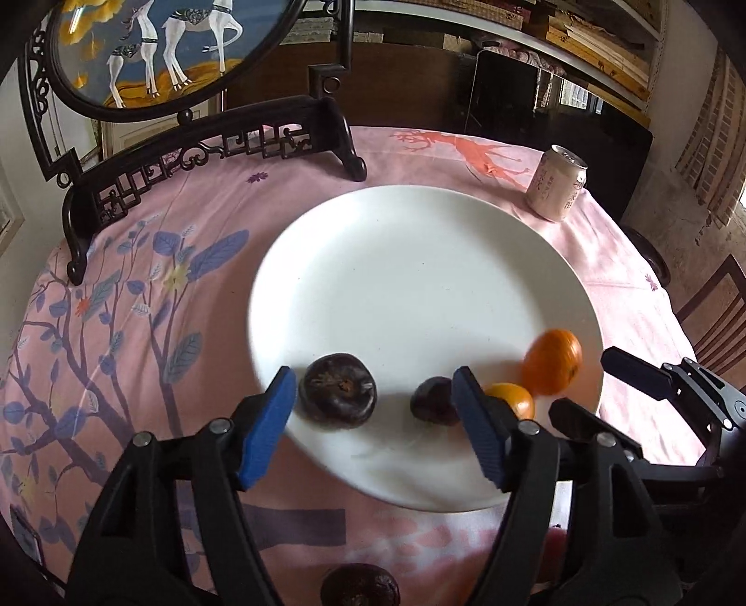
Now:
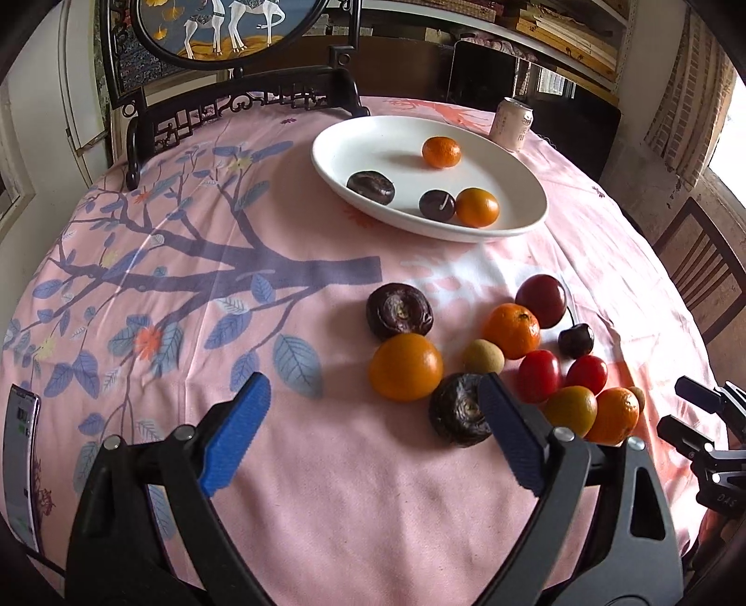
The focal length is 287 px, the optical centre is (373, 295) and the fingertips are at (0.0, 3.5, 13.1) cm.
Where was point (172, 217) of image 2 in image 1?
[104, 366]
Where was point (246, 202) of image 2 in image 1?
[175, 369]
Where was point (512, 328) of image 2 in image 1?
out of view
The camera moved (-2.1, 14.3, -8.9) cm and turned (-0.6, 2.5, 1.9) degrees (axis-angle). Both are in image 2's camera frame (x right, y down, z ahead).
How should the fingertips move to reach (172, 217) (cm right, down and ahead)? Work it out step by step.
Match in image 1: (104, 366)
Lens distortion: too large to triangulate
Depth ≈ 23.1 cm
Right of the camera ≈ -20.3 cm
Down from the camera ≈ -7.9 cm
Offset = (right, down, depth) − fingertips = (-20.3, -7.9, 23.1) − (0.0, 3.5, 13.1) = (-20.3, -11.4, 10.0) cm
Is that point where the fingertips would close? no
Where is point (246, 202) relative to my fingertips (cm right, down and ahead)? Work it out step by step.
Match in image 1: (175, 369)
Lens distortion: too large to triangulate
Depth ≈ 24.4 cm
Right of the camera ≈ -12.1 cm
Down from the camera ≈ -8.9 cm
Offset = (right, down, depth) − fingertips = (-12.1, -8.9, 24.4) − (0.0, 3.5, 13.1) = (-12.1, -12.4, 11.3) cm
Is that point where the fingertips would close? no
